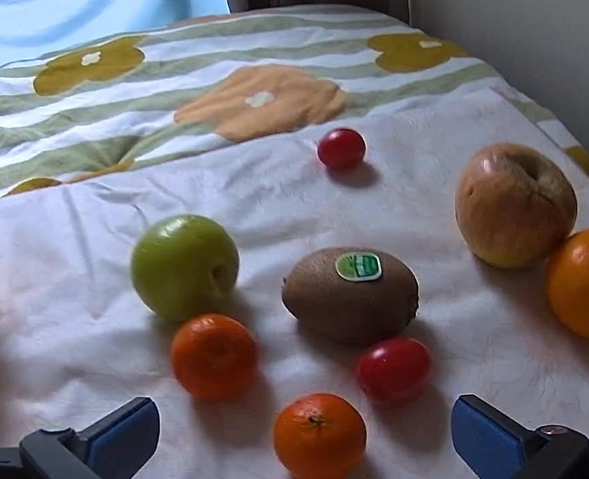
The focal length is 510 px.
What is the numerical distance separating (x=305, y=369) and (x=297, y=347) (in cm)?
1.3

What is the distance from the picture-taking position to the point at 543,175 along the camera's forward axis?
255mm

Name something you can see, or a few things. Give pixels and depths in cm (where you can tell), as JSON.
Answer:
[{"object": "white cloth", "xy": [452, 394]}, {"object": "brown apple", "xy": [514, 203], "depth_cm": 23.9}, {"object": "kiwi", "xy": [350, 294], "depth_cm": 22.4}, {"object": "red tomato", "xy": [393, 370], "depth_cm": 20.4}, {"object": "small tangerine", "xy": [319, 435], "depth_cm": 17.6}]

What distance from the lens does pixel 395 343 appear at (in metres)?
0.213

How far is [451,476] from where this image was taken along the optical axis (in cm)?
18.4

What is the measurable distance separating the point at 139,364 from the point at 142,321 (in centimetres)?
2.6

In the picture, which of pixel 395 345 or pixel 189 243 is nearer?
pixel 395 345

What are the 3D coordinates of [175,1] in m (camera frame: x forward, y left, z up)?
(1.441, 0.376, 0.759)

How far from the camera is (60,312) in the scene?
0.259 m

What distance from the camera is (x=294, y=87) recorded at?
2.825ft

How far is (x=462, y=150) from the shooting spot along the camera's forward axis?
14.45 inches

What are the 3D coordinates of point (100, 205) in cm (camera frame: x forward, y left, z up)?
(33.2, 13.4, 2.5)

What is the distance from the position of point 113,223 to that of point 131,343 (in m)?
0.103

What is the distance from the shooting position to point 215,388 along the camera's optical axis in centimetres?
20.8

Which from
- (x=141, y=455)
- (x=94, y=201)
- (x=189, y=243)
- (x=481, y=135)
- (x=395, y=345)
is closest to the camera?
(x=141, y=455)

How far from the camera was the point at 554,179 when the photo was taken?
0.824ft

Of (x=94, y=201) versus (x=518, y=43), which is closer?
(x=94, y=201)

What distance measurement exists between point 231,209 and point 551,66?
898 millimetres
